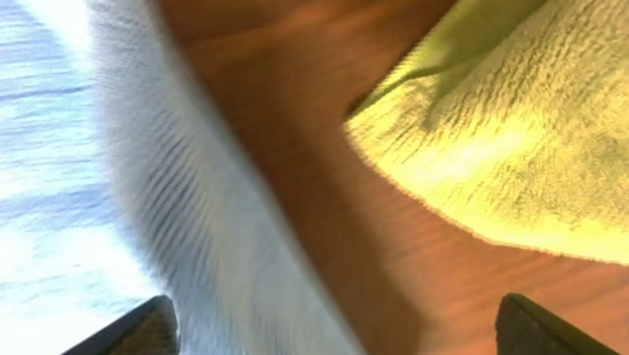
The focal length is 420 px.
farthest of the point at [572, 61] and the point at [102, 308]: point at [102, 308]
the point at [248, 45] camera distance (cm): 18.4
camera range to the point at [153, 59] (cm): 18.5
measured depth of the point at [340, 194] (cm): 19.7
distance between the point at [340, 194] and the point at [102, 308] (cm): 12.8
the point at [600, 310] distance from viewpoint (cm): 20.7
